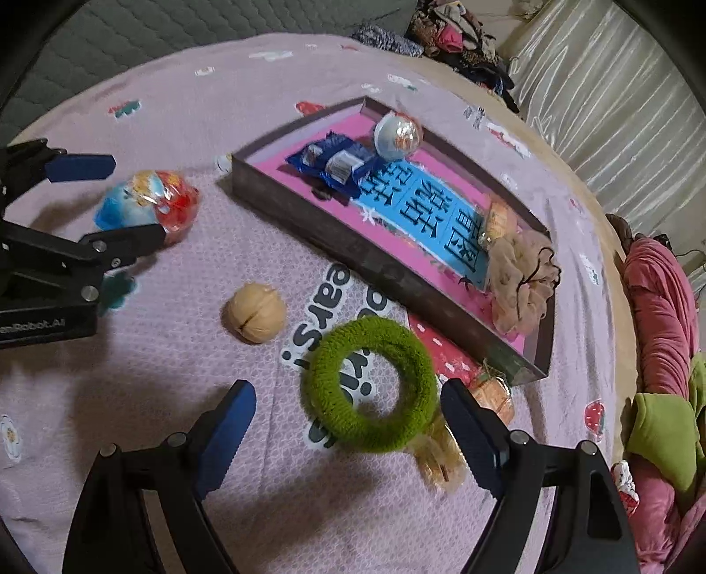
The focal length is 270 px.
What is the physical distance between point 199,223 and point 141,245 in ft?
0.217

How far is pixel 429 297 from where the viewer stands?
0.586 ft

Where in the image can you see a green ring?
[370,384]

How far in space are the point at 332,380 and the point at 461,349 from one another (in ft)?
0.372

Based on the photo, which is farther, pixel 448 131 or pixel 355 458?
pixel 448 131

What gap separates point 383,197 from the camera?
0.234 metres

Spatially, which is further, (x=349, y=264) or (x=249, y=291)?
(x=349, y=264)

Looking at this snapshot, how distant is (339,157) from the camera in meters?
0.201

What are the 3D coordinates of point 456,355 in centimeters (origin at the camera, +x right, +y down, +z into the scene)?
(8.0, 3.5, 19.2)

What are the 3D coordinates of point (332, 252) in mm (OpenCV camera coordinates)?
(-13, -40, 192)

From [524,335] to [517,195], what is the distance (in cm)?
24.9

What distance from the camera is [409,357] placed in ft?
0.529

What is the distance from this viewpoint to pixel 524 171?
0.413m

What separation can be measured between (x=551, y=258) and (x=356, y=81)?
41.3 cm

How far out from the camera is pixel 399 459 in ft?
0.451

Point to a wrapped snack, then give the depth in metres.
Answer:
(441, 455), 0.130 metres

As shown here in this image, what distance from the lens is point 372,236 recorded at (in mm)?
210

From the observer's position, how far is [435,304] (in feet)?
0.593

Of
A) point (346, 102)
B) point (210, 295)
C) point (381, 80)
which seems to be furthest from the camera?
point (381, 80)
